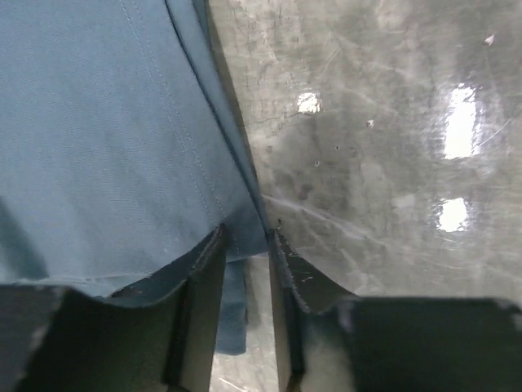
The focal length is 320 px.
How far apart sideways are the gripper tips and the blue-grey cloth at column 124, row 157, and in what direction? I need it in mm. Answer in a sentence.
The left/right gap between the gripper fingers and the blue-grey cloth at column 124, row 157 measures 61 millimetres left.
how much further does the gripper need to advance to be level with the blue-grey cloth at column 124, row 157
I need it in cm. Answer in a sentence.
The fingertips would draw even with the blue-grey cloth at column 124, row 157 after a forward move of 3.3 centimetres.
